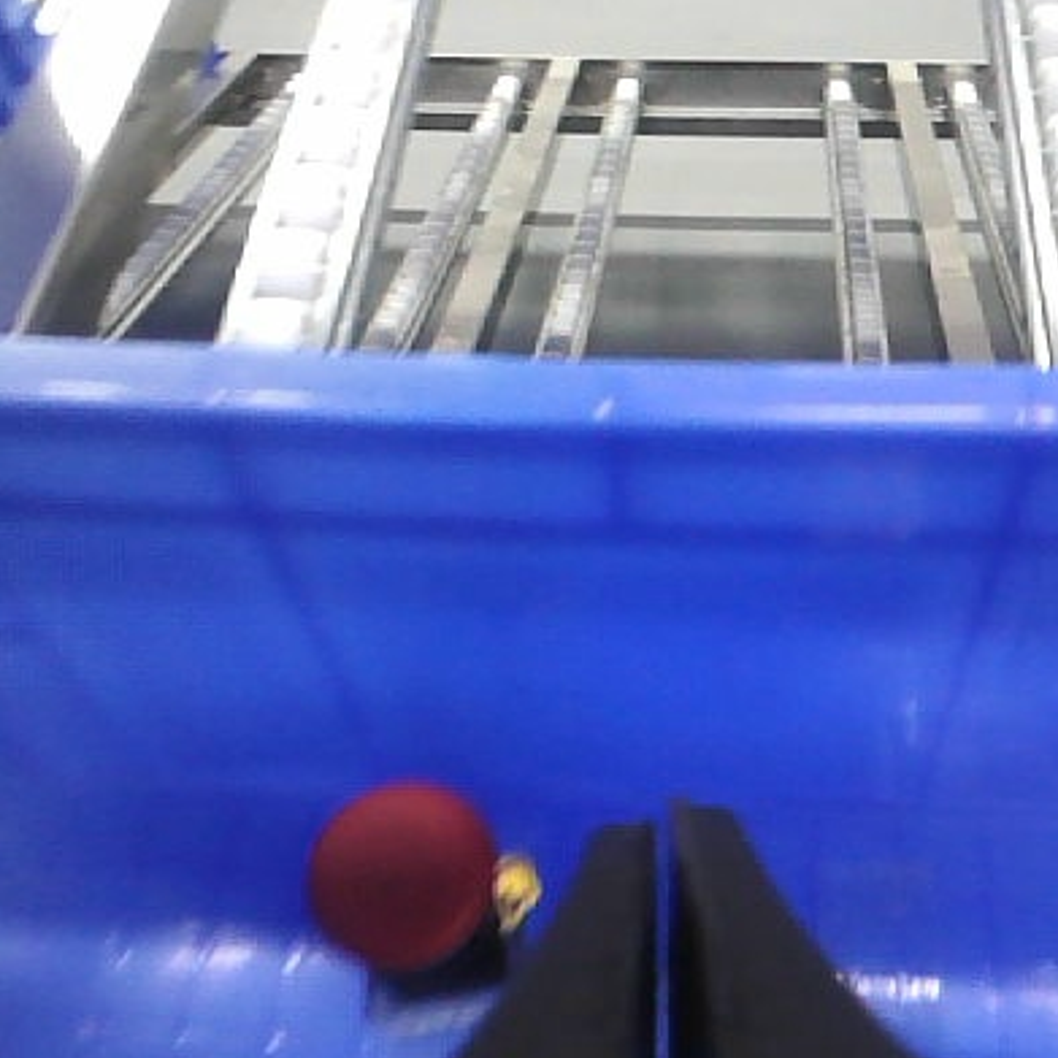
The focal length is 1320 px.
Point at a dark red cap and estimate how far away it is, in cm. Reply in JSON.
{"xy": [404, 864], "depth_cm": 26.0}
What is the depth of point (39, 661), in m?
0.297
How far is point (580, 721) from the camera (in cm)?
30.5
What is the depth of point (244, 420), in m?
0.222
